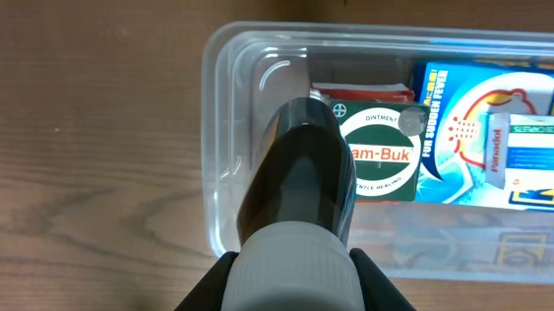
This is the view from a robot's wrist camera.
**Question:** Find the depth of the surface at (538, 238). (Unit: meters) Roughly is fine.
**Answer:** 0.27 m

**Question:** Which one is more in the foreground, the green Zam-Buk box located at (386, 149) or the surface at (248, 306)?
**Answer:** The surface at (248, 306)

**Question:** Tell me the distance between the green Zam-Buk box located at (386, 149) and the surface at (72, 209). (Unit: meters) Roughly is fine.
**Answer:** 0.27 m

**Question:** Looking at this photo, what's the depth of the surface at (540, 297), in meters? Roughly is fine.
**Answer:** 0.29 m

